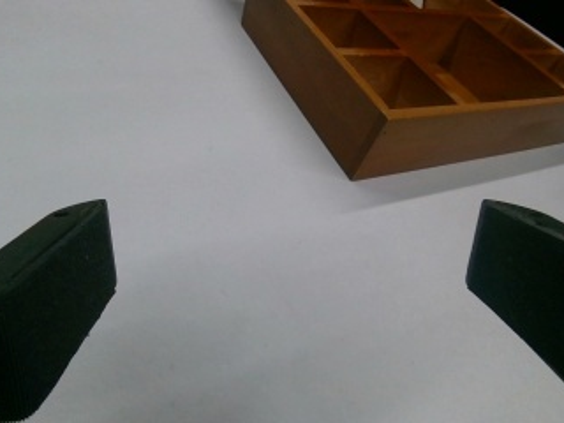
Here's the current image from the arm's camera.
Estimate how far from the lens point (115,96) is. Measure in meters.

About 0.234m.

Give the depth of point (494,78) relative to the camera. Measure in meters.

About 0.343m.

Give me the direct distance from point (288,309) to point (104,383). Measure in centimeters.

About 8.0cm.

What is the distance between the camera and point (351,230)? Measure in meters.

About 0.218m.

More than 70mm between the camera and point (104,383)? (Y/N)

Y.

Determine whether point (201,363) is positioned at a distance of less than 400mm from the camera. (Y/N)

Y.

